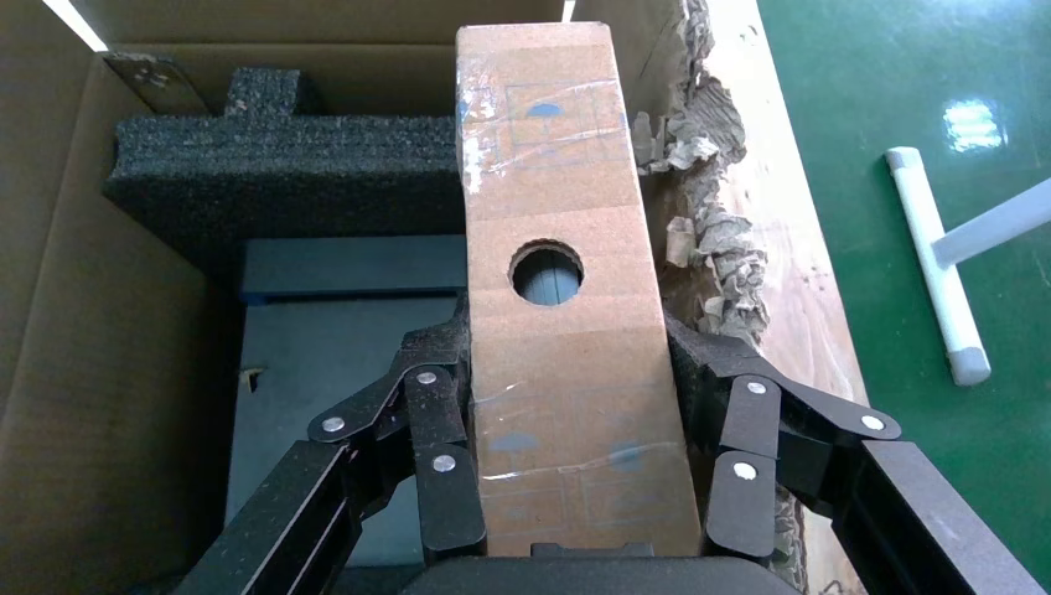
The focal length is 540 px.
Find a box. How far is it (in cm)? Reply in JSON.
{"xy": [585, 486], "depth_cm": 12.3}
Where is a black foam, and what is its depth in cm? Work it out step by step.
Pixel: (264, 172)
Endpoints: (258, 69), (298, 237)
Span in the image = sqrt((298 - 258)^2 + (237 - 69)^2) = 173 px
Physical span ≈ 10.5 cm
Depth = focal length * physical span / span in the image = 540 * 10.5 / 173 = 32.8 cm
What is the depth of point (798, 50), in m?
1.24
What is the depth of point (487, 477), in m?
0.12
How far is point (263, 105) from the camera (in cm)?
32.2
